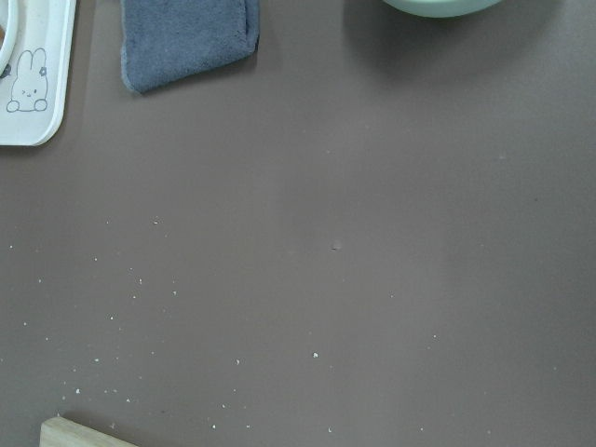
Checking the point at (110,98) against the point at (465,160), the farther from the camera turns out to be the point at (110,98).
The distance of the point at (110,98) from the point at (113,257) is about 14.3 cm.
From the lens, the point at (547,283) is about 25.0 cm away.
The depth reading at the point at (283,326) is 31.1 cm.
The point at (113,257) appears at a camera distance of 37.5 cm.
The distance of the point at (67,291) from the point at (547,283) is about 38.5 cm.
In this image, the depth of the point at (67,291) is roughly 39.4 cm.
